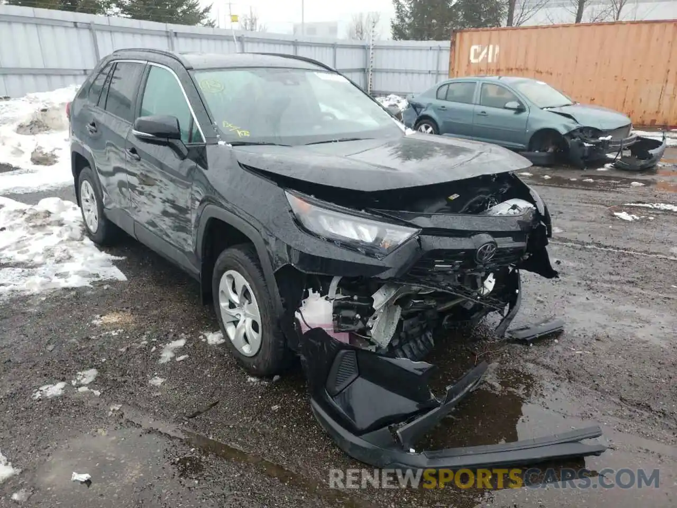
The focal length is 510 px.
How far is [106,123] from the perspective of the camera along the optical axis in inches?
183

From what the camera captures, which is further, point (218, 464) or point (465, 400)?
point (465, 400)

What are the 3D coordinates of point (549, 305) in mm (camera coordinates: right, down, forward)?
(1762, 427, 4285)

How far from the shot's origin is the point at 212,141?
3.32 m

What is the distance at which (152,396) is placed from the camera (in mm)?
3121

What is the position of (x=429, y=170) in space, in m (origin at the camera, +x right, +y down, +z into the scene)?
(0.50, -0.46, 2.83)

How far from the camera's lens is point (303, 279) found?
2.73 m

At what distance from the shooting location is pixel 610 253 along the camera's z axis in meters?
5.40

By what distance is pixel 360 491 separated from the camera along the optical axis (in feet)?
7.94

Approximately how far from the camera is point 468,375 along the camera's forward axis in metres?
2.84

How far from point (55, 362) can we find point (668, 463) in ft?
12.1

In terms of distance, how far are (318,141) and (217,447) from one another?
206 centimetres

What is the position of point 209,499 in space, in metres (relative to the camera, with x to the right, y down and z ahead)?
(-0.60, 1.14, 2.38)

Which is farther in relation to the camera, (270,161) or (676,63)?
(676,63)

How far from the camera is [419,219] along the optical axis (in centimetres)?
259

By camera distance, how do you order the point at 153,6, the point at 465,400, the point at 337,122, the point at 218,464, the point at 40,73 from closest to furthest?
1. the point at 218,464
2. the point at 465,400
3. the point at 337,122
4. the point at 40,73
5. the point at 153,6

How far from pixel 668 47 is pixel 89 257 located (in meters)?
15.3

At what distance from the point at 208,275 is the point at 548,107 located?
28.4ft

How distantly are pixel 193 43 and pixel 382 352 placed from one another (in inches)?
630

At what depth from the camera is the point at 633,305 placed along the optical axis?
4.23 metres

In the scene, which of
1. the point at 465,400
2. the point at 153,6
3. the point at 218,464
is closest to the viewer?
the point at 218,464

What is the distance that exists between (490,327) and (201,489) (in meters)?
2.43

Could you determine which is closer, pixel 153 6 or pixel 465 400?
pixel 465 400
